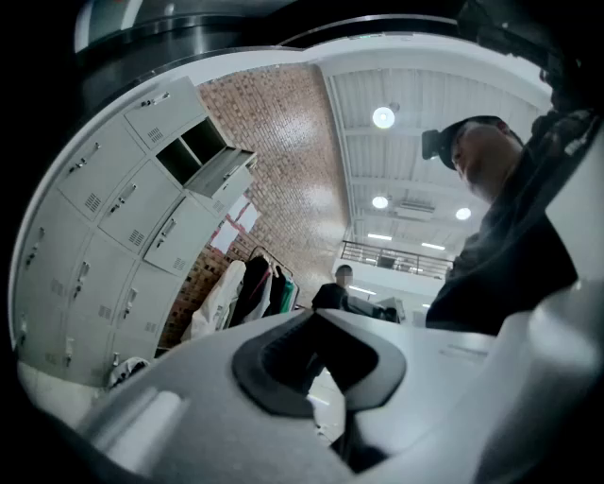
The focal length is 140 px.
Query: Taking pixel 251,186 as the reference, how far behind it is pixel 343,227 in depth?
Result: 372 centimeters.
Query: Taking pixel 238,159 as the reference, how far behind it is pixel 338,243 in depth?
Result: 426 centimeters.
Query: Taking pixel 273,217 as the reference, how far behind it is pixel 317,163 in depth?
Result: 78 centimeters.
Query: Has pixel 194,232 got more than 200 centimeters of space between it and the camera? (yes/no)
Result: No.
